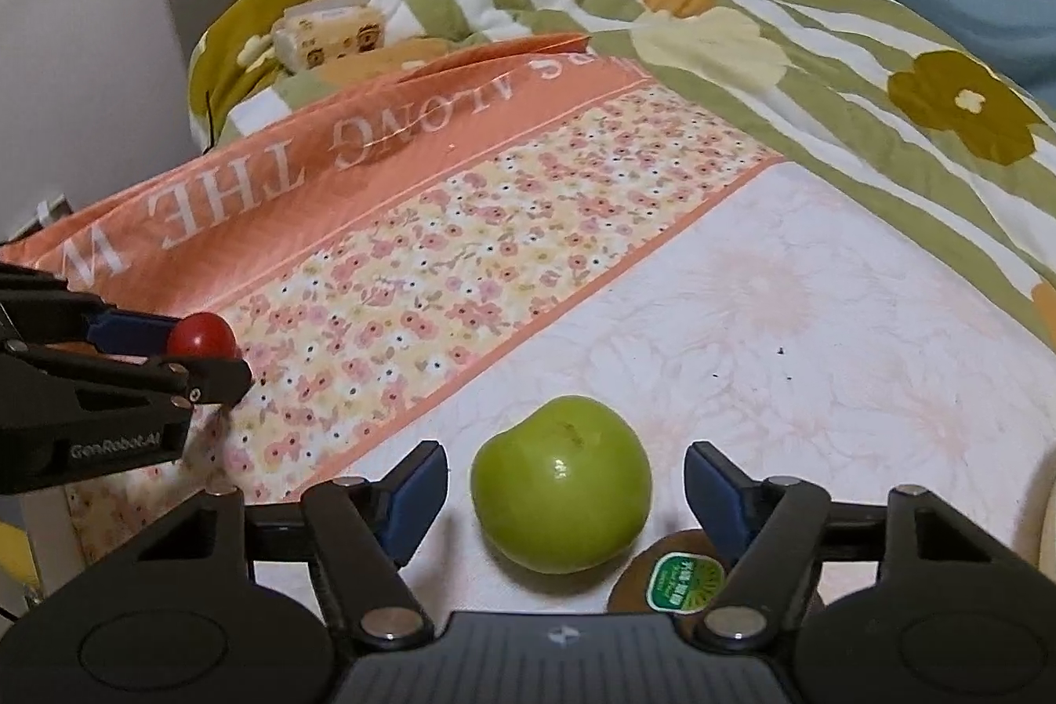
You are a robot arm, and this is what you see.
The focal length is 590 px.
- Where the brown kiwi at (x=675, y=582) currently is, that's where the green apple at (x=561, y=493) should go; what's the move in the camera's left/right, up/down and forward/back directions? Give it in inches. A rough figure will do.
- Right by 1 inch, down by 1 inch, back by 0 inches
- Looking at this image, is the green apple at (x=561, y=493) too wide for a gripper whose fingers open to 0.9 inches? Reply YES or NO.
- YES
